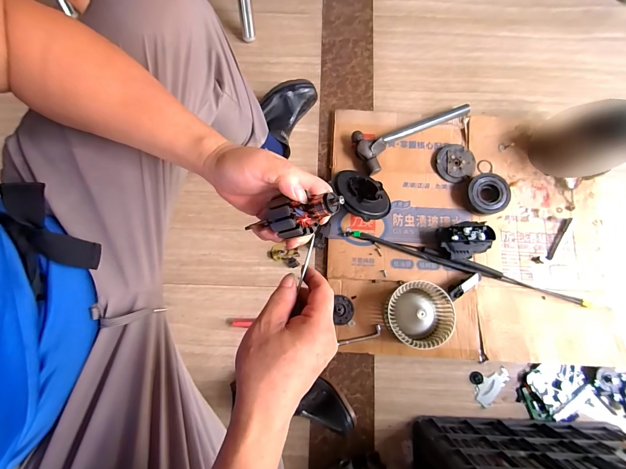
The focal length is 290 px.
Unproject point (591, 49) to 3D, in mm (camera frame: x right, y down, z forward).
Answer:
(830, -551, 871)

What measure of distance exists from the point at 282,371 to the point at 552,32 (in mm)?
1214

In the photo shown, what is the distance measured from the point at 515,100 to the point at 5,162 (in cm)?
109.4

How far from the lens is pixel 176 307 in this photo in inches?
28.80

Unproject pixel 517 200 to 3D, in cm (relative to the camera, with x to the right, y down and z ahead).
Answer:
(53.1, -8.8, 75.8)

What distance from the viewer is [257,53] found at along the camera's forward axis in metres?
0.856

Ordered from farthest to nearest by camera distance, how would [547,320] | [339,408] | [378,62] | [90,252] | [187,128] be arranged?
[378,62] > [547,320] > [339,408] > [90,252] > [187,128]

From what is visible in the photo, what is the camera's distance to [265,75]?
2.777ft

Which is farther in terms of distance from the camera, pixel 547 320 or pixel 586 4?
pixel 586 4

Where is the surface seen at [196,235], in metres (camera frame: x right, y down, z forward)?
(-0.303, 0.002, 0.765)

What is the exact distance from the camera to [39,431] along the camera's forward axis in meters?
0.307

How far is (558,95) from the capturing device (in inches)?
33.03

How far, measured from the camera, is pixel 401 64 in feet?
2.798

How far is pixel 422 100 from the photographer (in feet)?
2.729

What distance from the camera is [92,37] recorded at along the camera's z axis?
0.280 metres

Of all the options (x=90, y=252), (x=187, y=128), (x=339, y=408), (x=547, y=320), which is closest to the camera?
(x=187, y=128)

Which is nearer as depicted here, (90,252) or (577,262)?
(90,252)

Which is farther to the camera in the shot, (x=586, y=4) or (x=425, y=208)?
(x=586, y=4)

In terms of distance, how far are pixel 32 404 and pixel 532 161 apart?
41.29 inches

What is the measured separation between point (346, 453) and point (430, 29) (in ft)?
3.843

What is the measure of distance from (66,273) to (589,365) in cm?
99.4

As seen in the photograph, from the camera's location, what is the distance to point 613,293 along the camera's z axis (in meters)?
0.717

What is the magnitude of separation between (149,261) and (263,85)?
65.6cm
